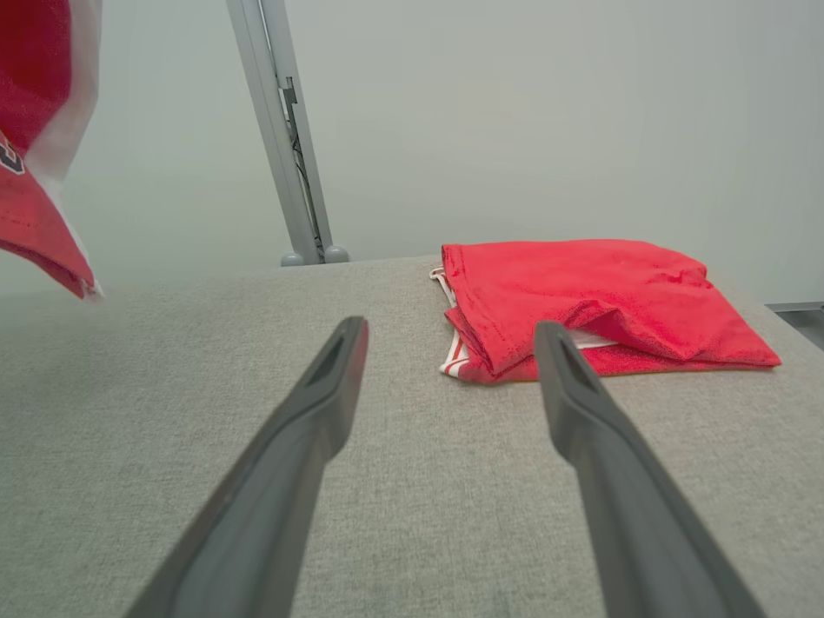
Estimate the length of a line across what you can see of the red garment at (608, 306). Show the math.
True size ≈ 20.0 cm
Endpoints: (446, 315), (726, 300)
Size in pixels = √((726 − 446)² + (315 − 300)²) = 280 px
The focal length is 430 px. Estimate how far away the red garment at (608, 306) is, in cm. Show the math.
Distance = focal length × true size / size in pixels = 430 × 20.0 / 280 = 30.7 cm
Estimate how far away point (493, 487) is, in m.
0.204
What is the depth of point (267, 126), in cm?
60.0
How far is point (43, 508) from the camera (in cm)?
19.6
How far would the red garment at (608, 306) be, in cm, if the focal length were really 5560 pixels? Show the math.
Distance = focal length × true size / size in pixels = 5560 × 20.0 / 280 = 397.1 cm
